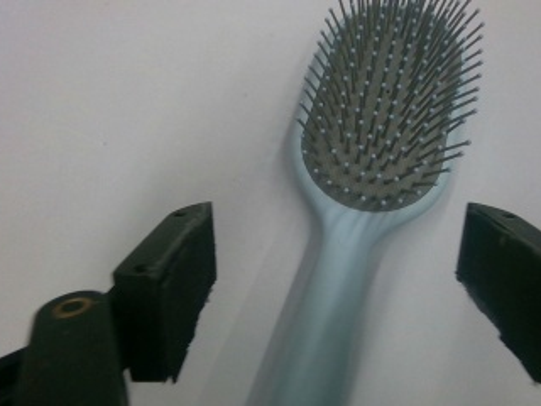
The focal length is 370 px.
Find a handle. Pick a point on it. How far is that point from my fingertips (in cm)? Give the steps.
Where the fingertips would meet: pixel (337, 227), depth ≈ 11.4 cm
Handle: pixel (310, 376), depth ≈ 14.9 cm
Ahead = object depth − fingertip depth = 14.9 − 11.4 = 3.5 cm
Right of the fingertips ≈ -0.8 cm
Down from the fingertips ≈ 6.3 cm
Straight-line distance = √(ahead² + right² + down²) = √(3.5² + (-0.8)² + 6.3²) = 7.3 cm
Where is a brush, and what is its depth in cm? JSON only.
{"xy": [389, 98], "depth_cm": 16.1}
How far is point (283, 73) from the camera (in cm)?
19.6
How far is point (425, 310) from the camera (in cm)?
16.0
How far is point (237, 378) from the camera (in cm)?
15.4
